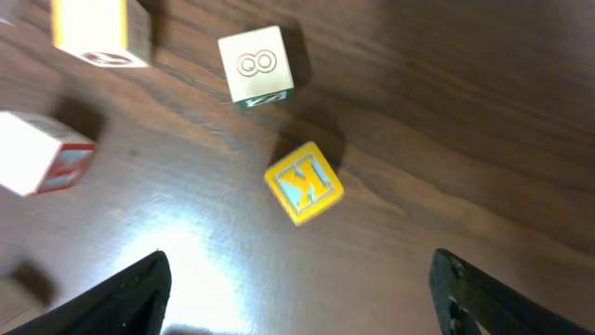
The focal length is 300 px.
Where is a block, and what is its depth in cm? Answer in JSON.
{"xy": [300, 178], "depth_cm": 14.8}
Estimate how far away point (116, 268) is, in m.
0.17
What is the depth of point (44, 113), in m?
0.17
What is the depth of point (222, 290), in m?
0.18
